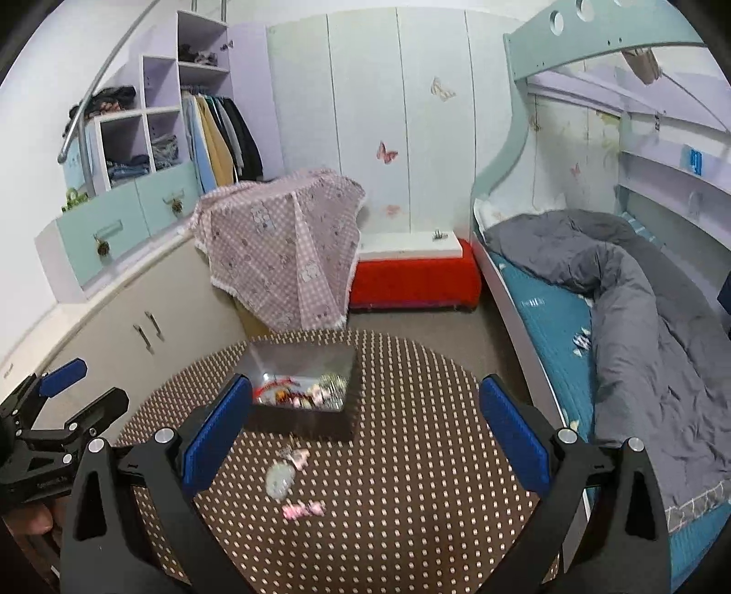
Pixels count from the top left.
> Please tell me the depth of the surface at (233,137) as seen from the camera. (Unit: cm)
120.8cm, roughly.
> Please report the distance between the lens and the surface at (253,205). (Unit: cm)
98.0cm.
> Taking 11cm as the threshold, is the surface at (342,536) beyond it from the camera?
yes
> For this image, is the camera closer to the surface at (305,74) or not, when compared with the surface at (186,348)?
no
